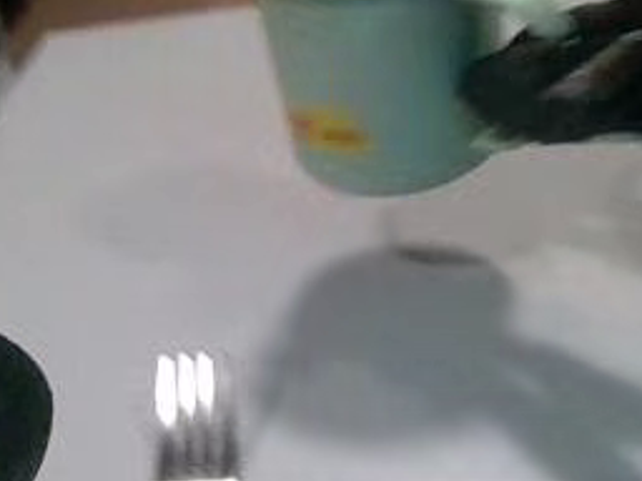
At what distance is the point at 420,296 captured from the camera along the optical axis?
0.369 metres

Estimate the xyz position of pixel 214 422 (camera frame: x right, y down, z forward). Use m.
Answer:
(-0.034, 0.058, 0.319)

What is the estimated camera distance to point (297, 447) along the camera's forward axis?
30.7cm

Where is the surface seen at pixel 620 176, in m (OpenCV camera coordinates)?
(0.120, -0.025, 0.422)

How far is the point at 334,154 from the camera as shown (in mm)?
334

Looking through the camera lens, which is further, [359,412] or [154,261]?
[154,261]

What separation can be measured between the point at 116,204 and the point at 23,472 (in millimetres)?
381

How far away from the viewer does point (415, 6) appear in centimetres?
29.4

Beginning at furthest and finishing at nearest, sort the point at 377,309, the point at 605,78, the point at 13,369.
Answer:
the point at 377,309 > the point at 605,78 > the point at 13,369

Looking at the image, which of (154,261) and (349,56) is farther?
(154,261)

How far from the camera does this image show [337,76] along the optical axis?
1.024ft

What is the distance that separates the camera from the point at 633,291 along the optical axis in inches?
13.90

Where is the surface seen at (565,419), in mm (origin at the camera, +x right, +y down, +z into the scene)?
(72, 53, 304)

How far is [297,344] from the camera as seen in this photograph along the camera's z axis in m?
0.352

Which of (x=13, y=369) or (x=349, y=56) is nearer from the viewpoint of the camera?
(x=13, y=369)

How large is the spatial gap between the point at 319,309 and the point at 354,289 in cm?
1.7

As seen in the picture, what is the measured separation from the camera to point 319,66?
0.312m

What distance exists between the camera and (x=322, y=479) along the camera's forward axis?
0.294 metres

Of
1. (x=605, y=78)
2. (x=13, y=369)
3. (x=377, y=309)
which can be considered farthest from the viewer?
(x=377, y=309)

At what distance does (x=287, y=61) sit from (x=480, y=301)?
0.108m

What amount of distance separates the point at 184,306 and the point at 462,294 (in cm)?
10.3

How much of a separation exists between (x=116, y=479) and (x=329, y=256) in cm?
13.4

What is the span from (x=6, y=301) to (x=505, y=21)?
226 mm
